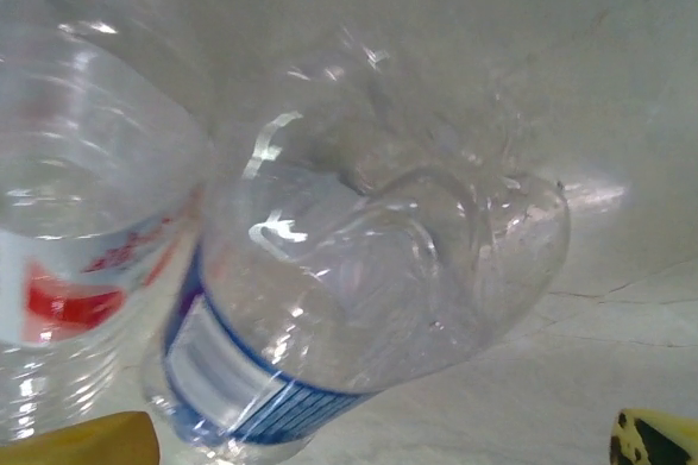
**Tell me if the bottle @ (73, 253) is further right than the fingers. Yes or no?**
No.

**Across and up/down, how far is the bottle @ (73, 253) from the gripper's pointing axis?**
Left 2.5 inches and up 1.2 inches.

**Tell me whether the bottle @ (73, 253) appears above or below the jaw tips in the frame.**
Above.

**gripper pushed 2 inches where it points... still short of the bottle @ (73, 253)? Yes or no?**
No.

